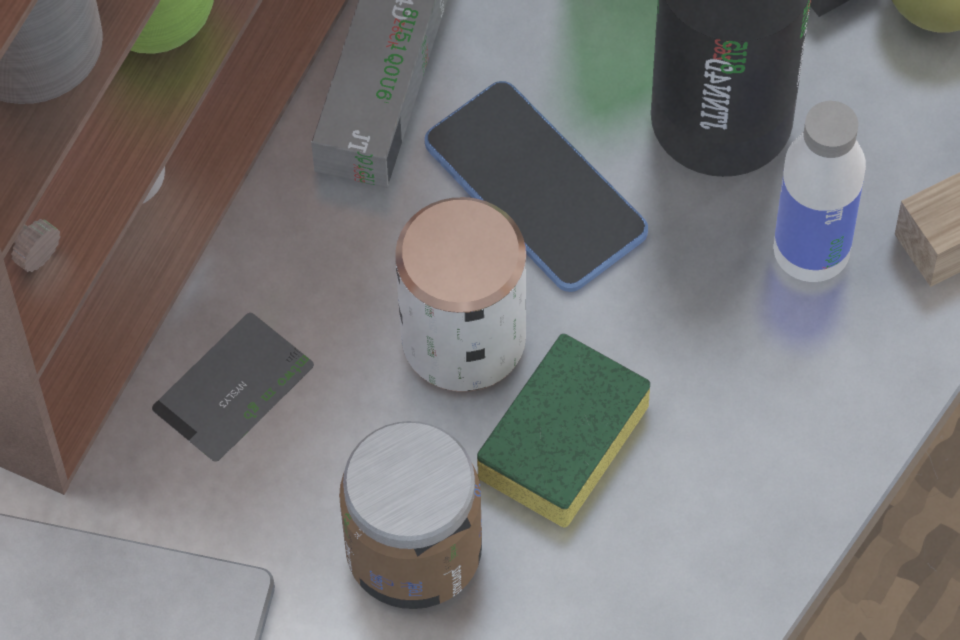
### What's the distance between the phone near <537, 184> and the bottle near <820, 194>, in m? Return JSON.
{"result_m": 0.20}

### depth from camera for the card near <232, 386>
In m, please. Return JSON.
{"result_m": 1.99}

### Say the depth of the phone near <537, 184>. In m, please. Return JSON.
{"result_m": 2.04}

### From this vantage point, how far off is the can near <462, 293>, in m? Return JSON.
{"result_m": 1.89}

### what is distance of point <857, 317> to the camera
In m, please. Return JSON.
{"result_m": 2.00}

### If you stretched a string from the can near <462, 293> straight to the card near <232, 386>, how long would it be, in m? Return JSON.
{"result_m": 0.18}

